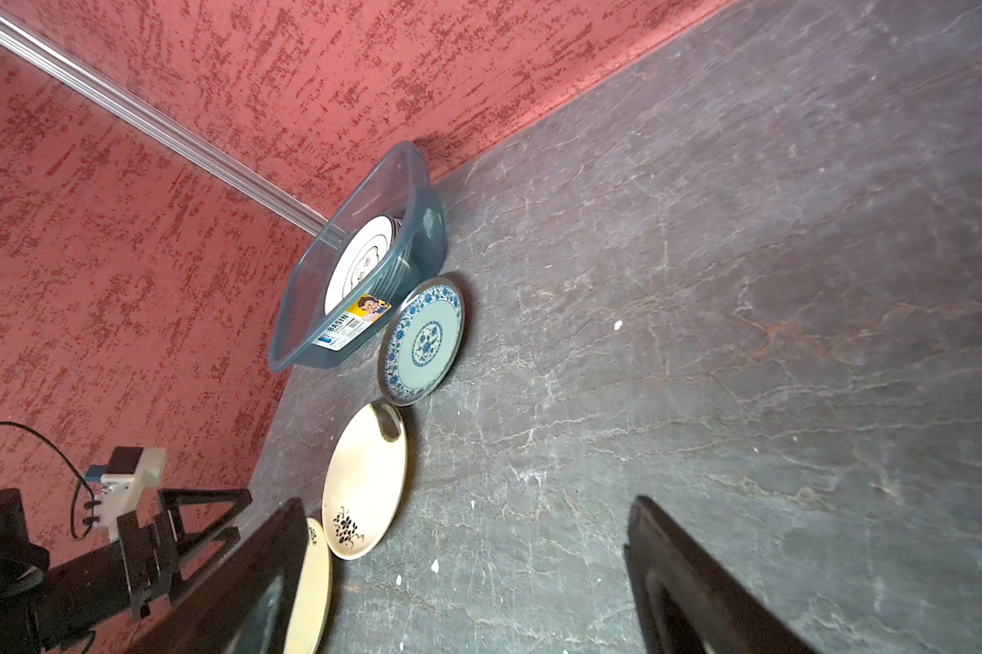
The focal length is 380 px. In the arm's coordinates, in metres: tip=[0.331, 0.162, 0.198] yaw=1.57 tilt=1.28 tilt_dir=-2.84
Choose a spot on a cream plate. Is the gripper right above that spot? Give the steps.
Cream plate: pixel (367, 469)
Going straight down, the gripper lands at: (708, 579)
Gap right in the image ≈ -0.318 m
Gap up in the image ≈ 0.122 m
Image right, in the arm's axes = (cos(yaw), sin(yaw)) = (cos(1.57), sin(1.57)) = (0.001, 1.000)
Image up, in the arm's axes = (-sin(yaw), cos(yaw)) = (-1.000, 0.001)
Move = gap right × image right + gap up × image up = -0.318 × (0.001, 1.000) + 0.122 × (-1.000, 0.001) = (-0.122, -0.318) m
Goal = tip + move = (0.331, 0.162) + (-0.122, -0.318) = (0.209, -0.156) m
Distance to move = √((-0.122)² + (-0.318)²) = 0.341 m
Lined up (within 0.02 m)? 0.341 ≥ 0.02, so no
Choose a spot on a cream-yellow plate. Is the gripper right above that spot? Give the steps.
Cream-yellow plate: pixel (315, 584)
Going straight down, the gripper lands at: (708, 579)
Gap right in the image ≈ -0.399 m
Gap up in the image ≈ 0.023 m
Image right, in the arm's axes = (cos(yaw), sin(yaw)) = (cos(1.57), sin(1.57)) = (0.001, 1.000)
Image up, in the arm's axes = (-sin(yaw), cos(yaw)) = (-1.000, 0.001)
Move = gap right × image right + gap up × image up = -0.399 × (0.001, 1.000) + 0.023 × (-1.000, 0.001) = (-0.023, -0.399) m
Goal = tip + move = (0.331, 0.162) + (-0.023, -0.399) = (0.308, -0.237) m
Distance to move = √((-0.023)² + (-0.399)²) = 0.400 m
Lined up (within 0.02 m)? 0.400 ≥ 0.02, so no
